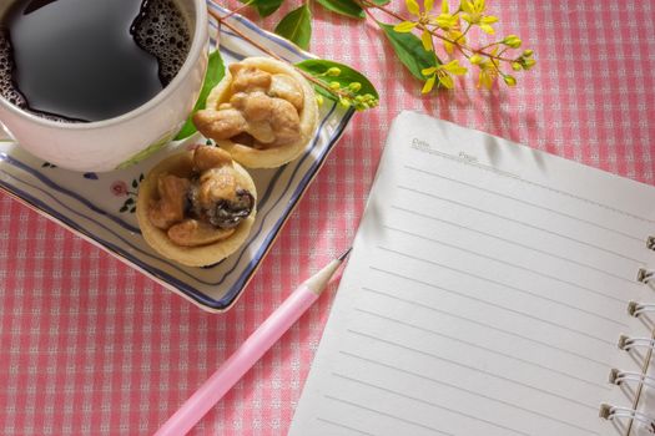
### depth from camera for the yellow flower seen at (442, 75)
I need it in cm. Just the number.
43.8

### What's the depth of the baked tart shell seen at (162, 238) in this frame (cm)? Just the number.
39.7

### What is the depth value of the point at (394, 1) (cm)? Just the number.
45.4

